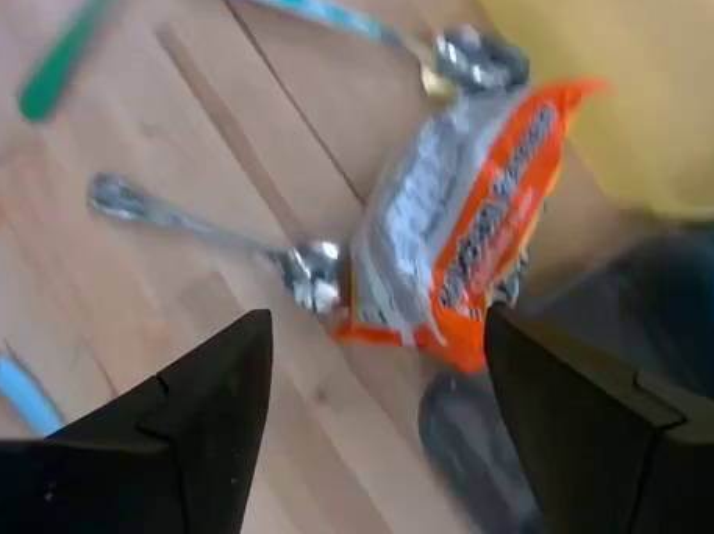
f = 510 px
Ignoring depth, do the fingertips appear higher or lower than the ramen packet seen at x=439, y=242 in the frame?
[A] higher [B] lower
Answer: B
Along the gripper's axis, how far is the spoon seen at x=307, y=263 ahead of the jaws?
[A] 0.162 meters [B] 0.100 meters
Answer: A
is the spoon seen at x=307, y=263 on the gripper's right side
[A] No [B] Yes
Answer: A
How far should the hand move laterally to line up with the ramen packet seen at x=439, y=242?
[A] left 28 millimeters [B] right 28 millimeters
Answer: B
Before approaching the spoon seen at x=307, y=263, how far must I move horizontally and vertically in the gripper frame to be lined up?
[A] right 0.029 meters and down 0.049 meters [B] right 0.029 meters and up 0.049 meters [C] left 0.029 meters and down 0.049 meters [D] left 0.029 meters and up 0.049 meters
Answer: C
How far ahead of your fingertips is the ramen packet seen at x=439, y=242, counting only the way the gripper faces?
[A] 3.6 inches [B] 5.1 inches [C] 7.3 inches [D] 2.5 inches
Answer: A
